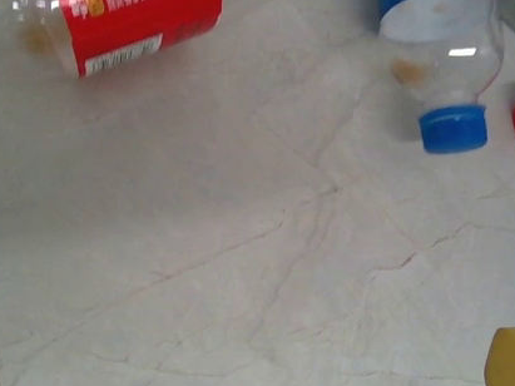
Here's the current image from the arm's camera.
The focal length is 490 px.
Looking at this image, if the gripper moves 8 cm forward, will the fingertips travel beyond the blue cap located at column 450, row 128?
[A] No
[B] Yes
[A]
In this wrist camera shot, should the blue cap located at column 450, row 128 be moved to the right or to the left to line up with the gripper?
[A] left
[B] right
[A]
